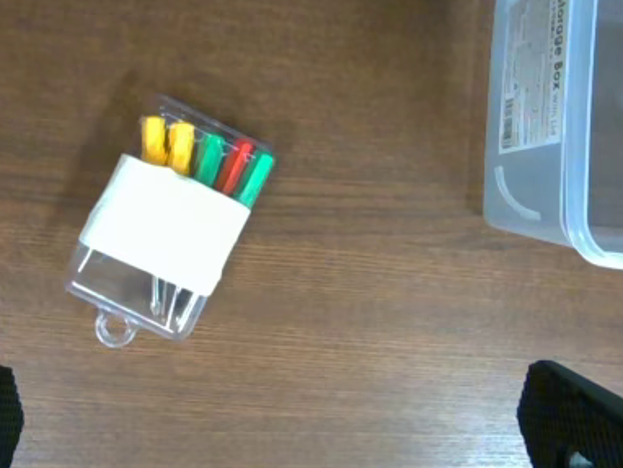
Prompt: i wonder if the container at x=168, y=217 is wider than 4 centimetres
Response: Yes

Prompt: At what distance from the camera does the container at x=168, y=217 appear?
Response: 10.3 inches

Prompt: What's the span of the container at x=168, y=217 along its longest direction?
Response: 5.3 inches

